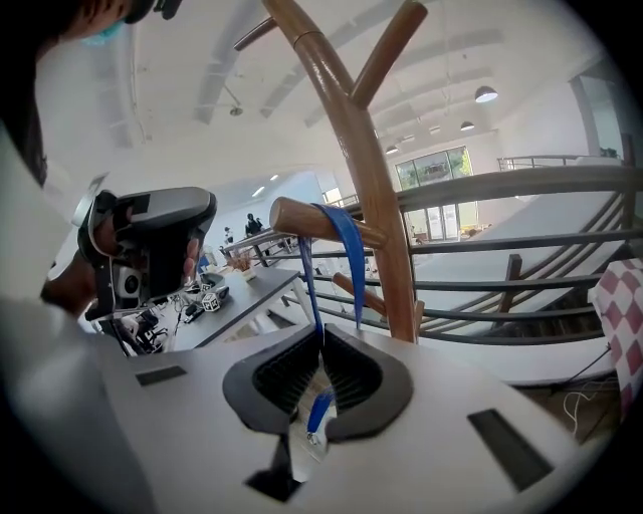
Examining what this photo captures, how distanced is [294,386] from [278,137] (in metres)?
4.49

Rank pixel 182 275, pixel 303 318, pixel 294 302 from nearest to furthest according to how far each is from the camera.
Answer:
1. pixel 182 275
2. pixel 303 318
3. pixel 294 302

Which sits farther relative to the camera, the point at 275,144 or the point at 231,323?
the point at 275,144

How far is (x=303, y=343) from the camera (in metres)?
0.09

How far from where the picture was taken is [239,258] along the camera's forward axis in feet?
3.43

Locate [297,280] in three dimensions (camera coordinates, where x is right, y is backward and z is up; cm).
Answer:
(-14.7, -91.0, -17.1)

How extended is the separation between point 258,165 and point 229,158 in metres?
0.68

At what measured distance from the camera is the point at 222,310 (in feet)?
2.51

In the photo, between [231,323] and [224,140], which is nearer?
[231,323]

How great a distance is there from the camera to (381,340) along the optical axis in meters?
0.08

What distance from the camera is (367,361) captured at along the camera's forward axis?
2.53 inches

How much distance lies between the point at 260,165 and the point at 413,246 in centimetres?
371.4

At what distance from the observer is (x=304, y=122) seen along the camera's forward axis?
11.751 feet

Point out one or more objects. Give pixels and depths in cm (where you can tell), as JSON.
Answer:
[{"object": "coat rack", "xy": [372, 192], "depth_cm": 11.1}, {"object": "blue strap", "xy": [354, 251]}]

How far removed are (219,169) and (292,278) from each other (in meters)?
3.11

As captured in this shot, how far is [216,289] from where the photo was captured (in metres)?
0.86

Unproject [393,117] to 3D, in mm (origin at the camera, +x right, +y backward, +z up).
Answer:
(2317, -3690, 4383)

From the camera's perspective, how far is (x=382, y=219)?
0.381ft
